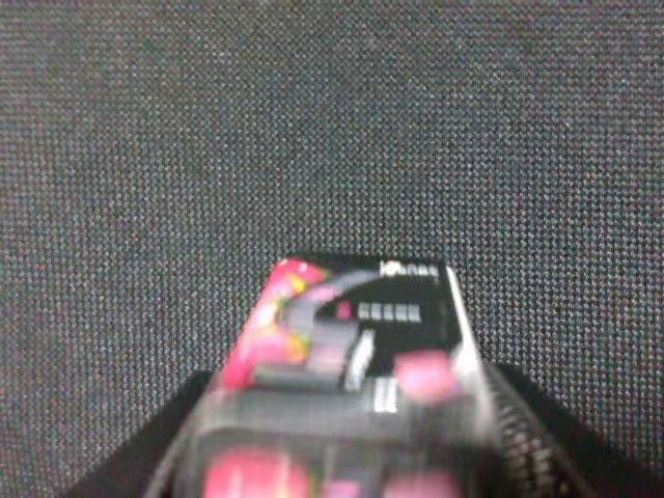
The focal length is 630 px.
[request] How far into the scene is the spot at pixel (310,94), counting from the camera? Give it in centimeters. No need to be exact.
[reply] Approximately 16 centimeters.
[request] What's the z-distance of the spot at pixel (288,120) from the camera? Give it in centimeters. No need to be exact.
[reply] Approximately 16 centimeters.
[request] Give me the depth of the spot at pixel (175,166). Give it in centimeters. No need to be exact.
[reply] Approximately 16 centimeters.
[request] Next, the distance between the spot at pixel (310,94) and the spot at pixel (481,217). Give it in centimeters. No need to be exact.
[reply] Approximately 5 centimeters.
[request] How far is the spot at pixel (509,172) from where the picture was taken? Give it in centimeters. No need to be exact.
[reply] Approximately 15 centimeters.
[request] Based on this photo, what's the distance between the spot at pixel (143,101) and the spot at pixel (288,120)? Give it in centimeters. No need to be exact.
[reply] Approximately 4 centimeters.
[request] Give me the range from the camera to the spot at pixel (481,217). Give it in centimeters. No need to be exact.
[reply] Approximately 16 centimeters.
